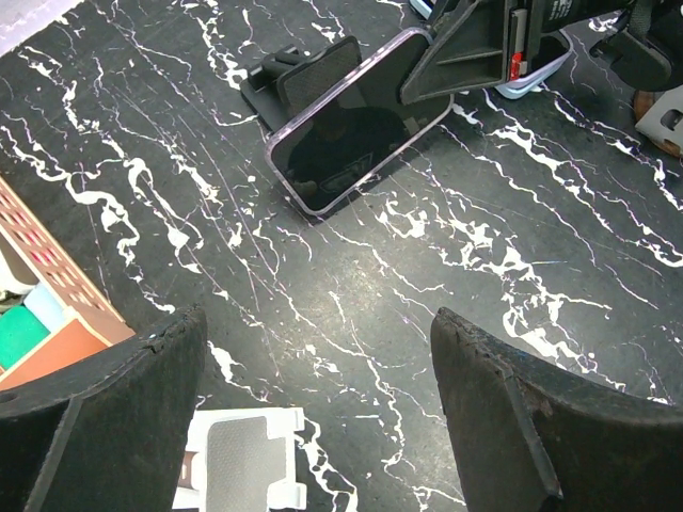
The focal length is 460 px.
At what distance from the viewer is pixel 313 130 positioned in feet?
1.099

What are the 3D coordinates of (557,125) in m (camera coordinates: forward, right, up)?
(0.427, 0.197, 0.119)

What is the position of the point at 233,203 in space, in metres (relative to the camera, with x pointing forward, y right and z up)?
(0.391, -0.092, 0.045)

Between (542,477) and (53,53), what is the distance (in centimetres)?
51.3

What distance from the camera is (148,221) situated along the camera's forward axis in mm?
383

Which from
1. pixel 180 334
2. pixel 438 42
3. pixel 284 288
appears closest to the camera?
pixel 180 334

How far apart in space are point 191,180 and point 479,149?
0.837 feet

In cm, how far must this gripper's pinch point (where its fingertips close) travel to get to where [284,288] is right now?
22.8

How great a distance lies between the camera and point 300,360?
0.359 metres

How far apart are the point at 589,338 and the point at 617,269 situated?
0.217 feet

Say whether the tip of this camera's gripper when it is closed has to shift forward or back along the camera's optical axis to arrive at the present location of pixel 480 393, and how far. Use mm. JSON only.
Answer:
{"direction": "back", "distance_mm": 46}

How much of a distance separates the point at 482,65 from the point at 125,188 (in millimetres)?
308

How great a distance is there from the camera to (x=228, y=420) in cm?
27.0

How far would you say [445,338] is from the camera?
0.433 ft

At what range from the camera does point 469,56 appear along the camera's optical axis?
0.343 metres

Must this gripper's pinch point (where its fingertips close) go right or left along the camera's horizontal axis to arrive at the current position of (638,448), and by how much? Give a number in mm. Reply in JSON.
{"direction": "right", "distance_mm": 42}

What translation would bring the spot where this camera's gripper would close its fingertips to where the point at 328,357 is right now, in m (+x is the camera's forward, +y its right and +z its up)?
(0.211, -0.003, -0.061)

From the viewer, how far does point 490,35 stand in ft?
1.124

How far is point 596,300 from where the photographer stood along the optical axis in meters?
0.384

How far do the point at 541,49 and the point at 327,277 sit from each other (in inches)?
10.90

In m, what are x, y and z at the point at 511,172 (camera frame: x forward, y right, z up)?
(0.412, 0.150, 0.074)

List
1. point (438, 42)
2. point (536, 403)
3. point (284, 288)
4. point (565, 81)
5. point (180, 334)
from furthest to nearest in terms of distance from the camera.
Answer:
point (565, 81), point (284, 288), point (438, 42), point (180, 334), point (536, 403)

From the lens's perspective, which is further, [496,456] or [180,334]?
[180,334]

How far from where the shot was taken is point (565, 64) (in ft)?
1.459

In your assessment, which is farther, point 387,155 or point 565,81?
point 565,81

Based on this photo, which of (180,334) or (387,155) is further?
(387,155)

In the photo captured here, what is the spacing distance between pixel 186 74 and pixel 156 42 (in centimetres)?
4.7
